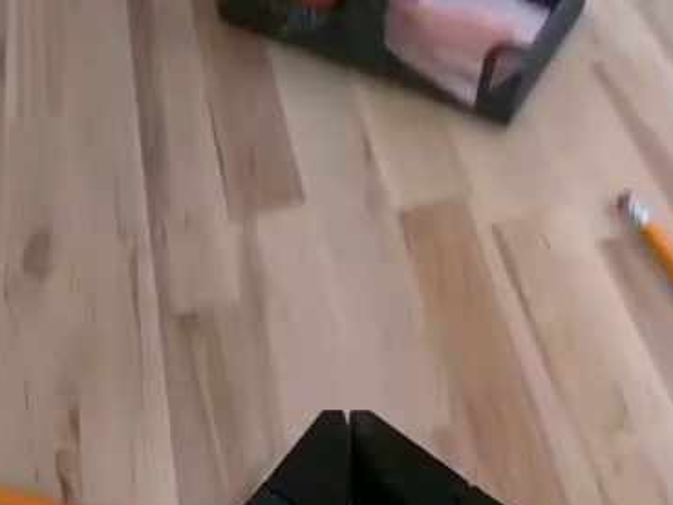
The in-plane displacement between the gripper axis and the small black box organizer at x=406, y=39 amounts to five centimetres right and nine centimetres up.
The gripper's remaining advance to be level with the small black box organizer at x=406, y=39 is twenty-eight centimetres.
